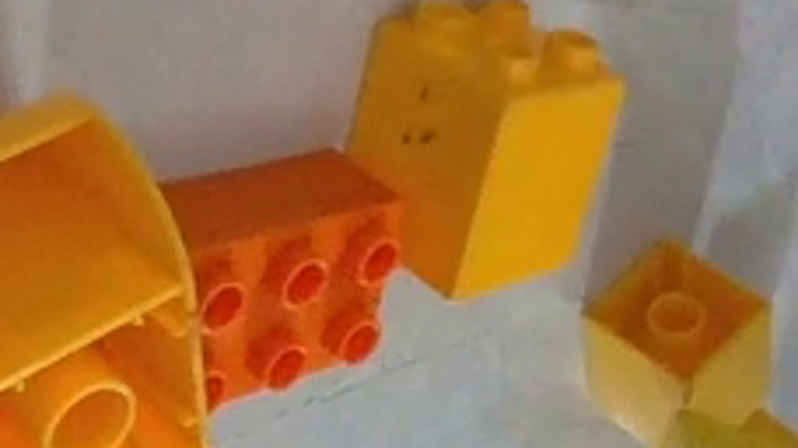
In a left-right flipped copy of this picture, which side would the orange brick at <295, 239> be on relative to the yellow brick at <491, 113>, right or left?
A: right B: left
Answer: A
If a reach ended at the yellow brick at <491, 113> instead of the orange brick at <295, 239>, which way must the arm go to fix it, right or left?
A: right B: left
Answer: B
Scanning the photo from top to bottom, do you reach the yellow brick at <491, 113> before the orange brick at <295, 239>?
A: no B: yes
Answer: B
